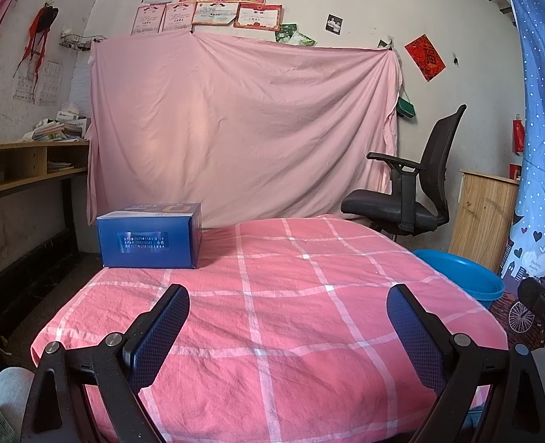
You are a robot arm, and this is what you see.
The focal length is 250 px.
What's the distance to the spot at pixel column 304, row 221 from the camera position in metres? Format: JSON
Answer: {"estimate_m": 0.573}
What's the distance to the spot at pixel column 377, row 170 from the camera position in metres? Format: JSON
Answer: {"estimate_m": 1.424}
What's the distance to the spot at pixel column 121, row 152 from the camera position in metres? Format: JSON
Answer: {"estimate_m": 1.156}
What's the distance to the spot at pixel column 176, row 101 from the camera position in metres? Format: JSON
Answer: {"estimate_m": 1.167}
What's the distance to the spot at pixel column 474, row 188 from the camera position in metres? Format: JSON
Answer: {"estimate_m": 0.751}
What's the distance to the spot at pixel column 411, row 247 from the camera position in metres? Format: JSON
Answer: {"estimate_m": 1.665}
